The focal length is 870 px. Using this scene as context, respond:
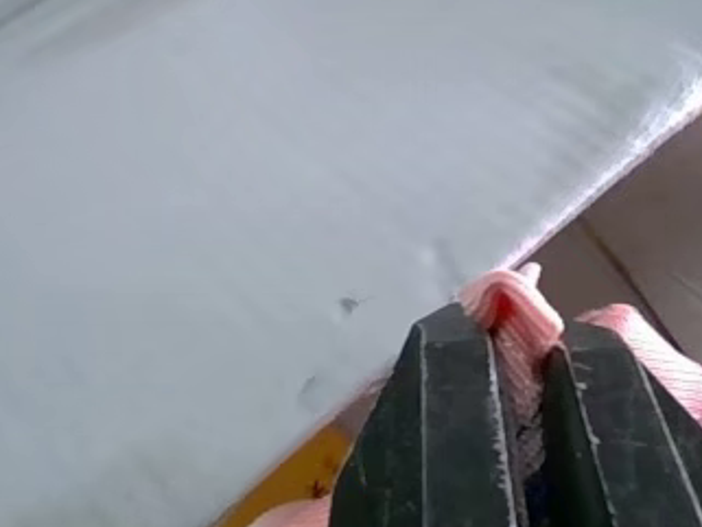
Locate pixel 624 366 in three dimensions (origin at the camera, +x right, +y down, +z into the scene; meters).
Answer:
(0.026, 0.010, 0.080)

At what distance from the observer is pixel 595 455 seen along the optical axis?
0.223ft

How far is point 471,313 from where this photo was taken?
93 mm

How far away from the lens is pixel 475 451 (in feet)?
0.226

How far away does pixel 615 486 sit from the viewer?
0.213 feet

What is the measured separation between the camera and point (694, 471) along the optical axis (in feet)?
0.220

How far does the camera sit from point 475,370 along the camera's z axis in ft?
0.259

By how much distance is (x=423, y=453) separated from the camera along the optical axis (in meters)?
0.069

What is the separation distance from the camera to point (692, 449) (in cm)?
6.9

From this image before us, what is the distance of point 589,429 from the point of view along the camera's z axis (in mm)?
71
